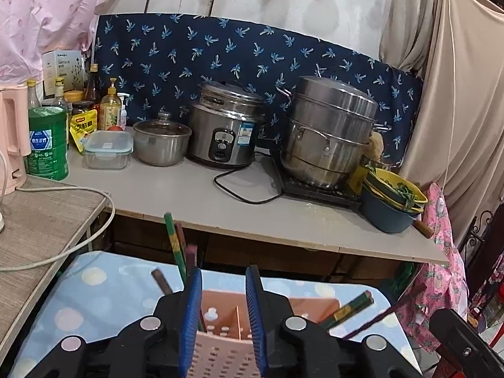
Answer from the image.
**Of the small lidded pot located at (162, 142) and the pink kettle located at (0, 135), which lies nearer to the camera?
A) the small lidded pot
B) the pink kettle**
B)

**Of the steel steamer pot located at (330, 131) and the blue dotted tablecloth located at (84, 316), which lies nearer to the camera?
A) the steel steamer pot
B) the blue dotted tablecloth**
B)

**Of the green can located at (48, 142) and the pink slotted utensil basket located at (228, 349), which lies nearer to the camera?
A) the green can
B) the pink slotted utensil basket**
B)

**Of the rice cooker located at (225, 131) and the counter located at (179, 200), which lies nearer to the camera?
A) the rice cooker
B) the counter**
B)

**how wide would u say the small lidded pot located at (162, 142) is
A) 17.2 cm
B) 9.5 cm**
A)

